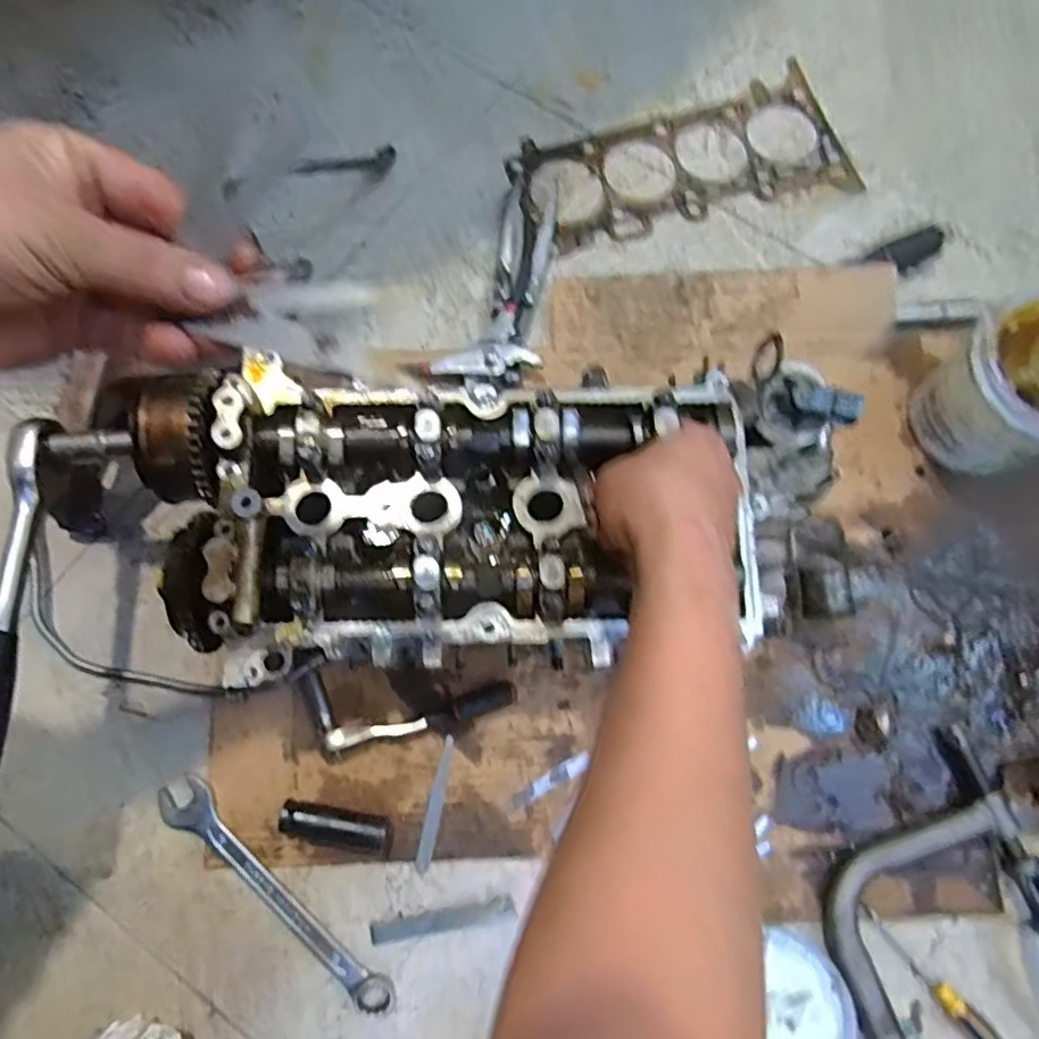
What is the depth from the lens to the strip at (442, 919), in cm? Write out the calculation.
Edge pixels: (370, 934), (514, 905)
Real span parallel to the image plane ≈ 10.7 cm
Span in the image = √((514 − 370)² + (934 − 905)²) = 147 px
Focal length ≈ 690 px
Depth = focal length × real span ÷ span in the image = 690 × 10.7 ÷ 147 = 50.2 cm
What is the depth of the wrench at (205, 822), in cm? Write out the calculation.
Edge pixels: (167, 785), (390, 1007)
Real span parallel to the image plane ≈ 22.7 cm
Span in the image = √((390 − 167)² + (1007 − 785)²) = 315 px
Depth = focal length × real span ÷ span in the image = 690 × 22.7 ÷ 315 = 49.7 cm
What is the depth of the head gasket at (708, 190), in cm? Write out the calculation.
Edge pixels: (554, 235), (843, 145)
Real span parallel to the image plane ≈ 29.8 cm
Span in the image = √((843 − 554)² + (235 − 145)²) = 303 px
Depth = focal length × real span ÷ span in the image = 690 × 29.8 ÷ 303 = 67.9 cm
